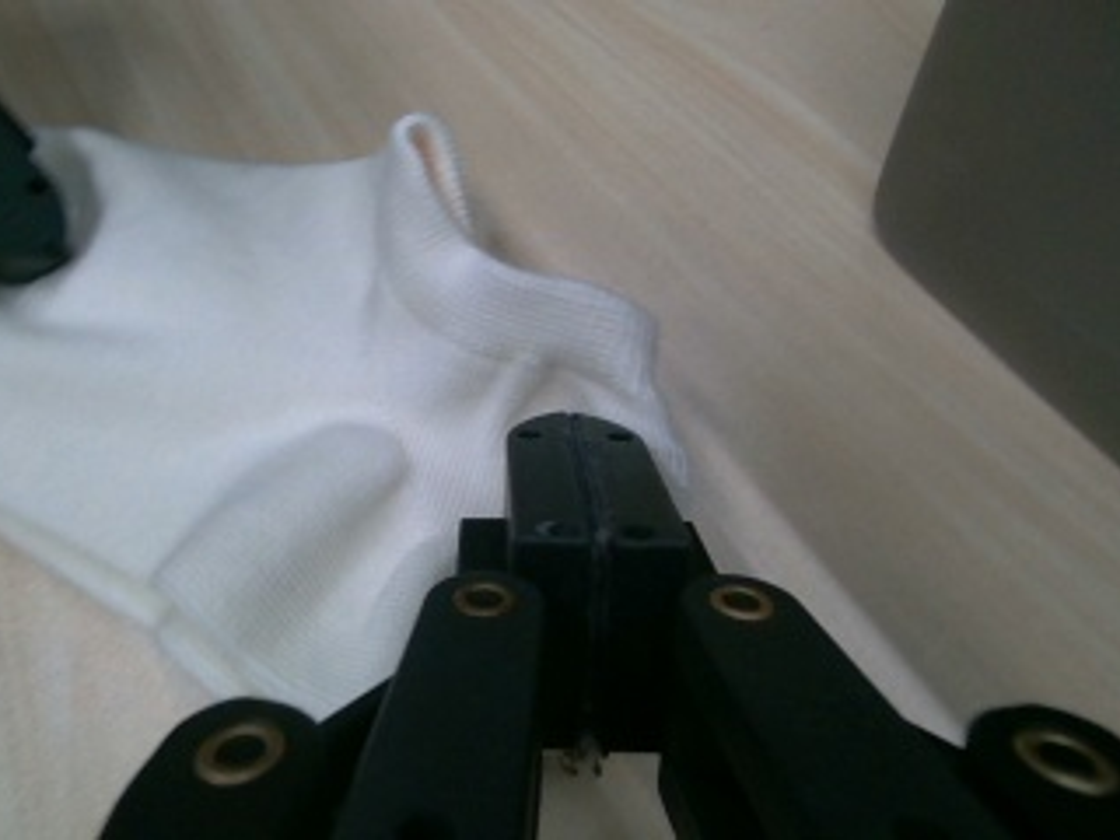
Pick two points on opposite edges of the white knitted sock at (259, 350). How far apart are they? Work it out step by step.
Actual size ≈ 8.5 cm
Opposite edges: (57, 572), (449, 144)
Size in the image = √((449 − 57)² + (572 − 144)²) = 580 px
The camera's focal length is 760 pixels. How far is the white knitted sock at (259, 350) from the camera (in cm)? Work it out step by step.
Depth = focal length × actual size ÷ size in the image = 760 × 8.5 ÷ 580 = 11.1 cm
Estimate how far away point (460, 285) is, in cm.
9.9
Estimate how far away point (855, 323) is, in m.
0.128
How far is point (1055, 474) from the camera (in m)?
0.112
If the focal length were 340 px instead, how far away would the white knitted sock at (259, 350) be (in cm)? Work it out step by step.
Depth = focal length × actual size ÷ size in the image = 340 × 8.5 ÷ 580 = 5.0 cm
